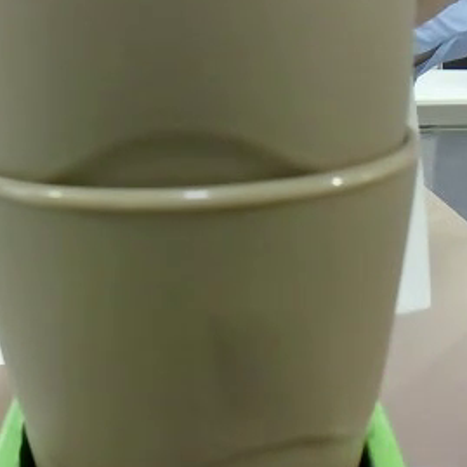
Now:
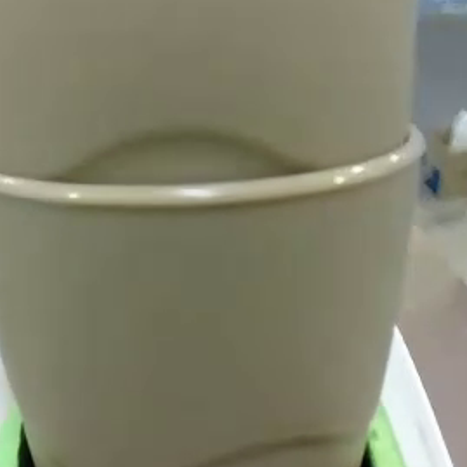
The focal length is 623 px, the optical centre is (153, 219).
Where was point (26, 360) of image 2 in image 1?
on the gripper
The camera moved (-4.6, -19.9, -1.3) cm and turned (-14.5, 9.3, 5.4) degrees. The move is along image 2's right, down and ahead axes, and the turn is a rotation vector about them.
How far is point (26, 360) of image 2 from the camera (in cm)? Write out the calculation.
Same point in image 1: it moves with the camera, so can't triangulate
Depth by eye ≈ 8.9 cm
